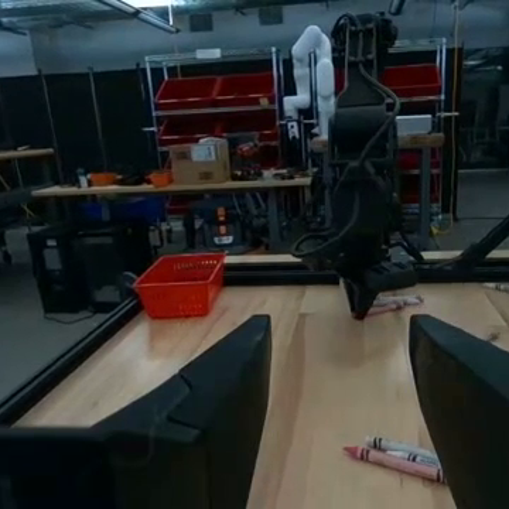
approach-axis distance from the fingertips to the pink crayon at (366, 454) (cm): 20.0
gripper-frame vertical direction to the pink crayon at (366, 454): down
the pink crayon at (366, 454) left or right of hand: right
